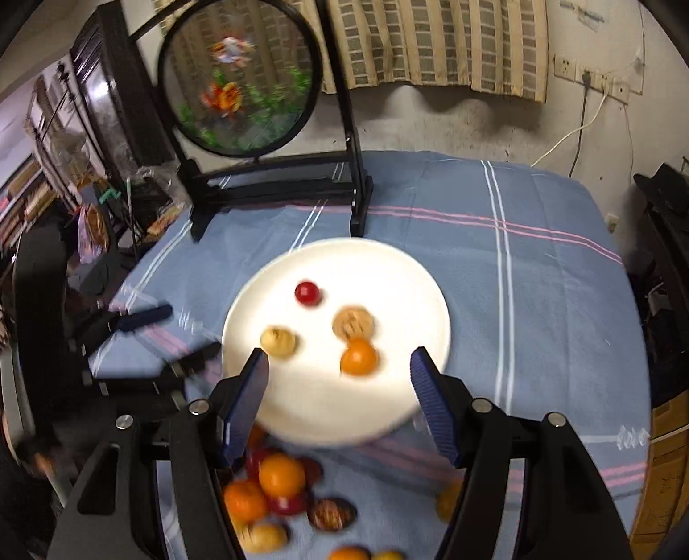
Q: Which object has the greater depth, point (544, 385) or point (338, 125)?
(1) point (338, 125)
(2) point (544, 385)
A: (1)
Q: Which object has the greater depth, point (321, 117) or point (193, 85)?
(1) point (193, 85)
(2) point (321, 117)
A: (2)
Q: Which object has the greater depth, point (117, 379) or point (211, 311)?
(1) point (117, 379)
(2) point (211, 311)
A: (2)
